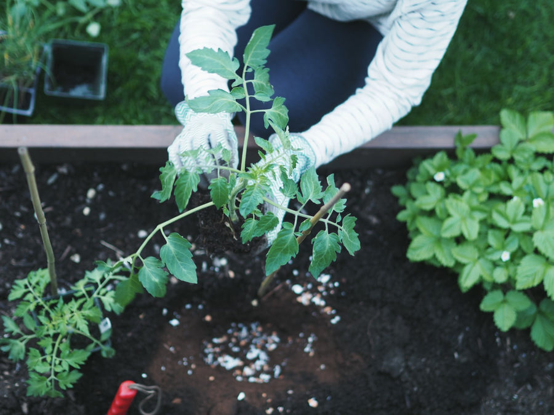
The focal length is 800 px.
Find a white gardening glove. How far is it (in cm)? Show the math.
Position in the image: (294, 175)
Edges: (266, 246), (299, 134)
Apparent span = √((299 - 266)² + (246 - 134)²) = 117 px
Real span ≈ 18.6 cm
Depth = focal length · real span / apparent span = 800 · 18.6 / 117 = 127.2 cm
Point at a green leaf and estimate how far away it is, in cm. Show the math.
Position in the image: (215, 102)
Edges: (186, 102), (239, 104)
Apparent span = √((239 - 186)² + (104 - 102)²) = 53 px
Real span ≈ 7.0 cm
Depth = focal length · real span / apparent span = 800 · 7.0 / 53 = 105.7 cm
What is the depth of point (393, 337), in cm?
145.8
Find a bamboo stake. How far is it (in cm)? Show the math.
Position in the image: (39, 216)
Edges: (23, 147), (56, 294)
Apparent span = √((56 - 23)² + (294 - 147)²) = 151 px
Real span ≈ 20.9 cm
Depth = focal length · real span / apparent span = 800 · 20.9 / 151 = 110.7 cm
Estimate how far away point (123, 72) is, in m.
1.699
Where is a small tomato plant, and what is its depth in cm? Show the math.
Position in the image: (242, 183)
Edges: (195, 281), (271, 26)
Apparent span = √((271 - 195)² + (281 - 26)²) = 266 px
Real span ≈ 35.8 cm
Depth = focal length · real span / apparent span = 800 · 35.8 / 266 = 107.7 cm
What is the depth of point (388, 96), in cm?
134.2
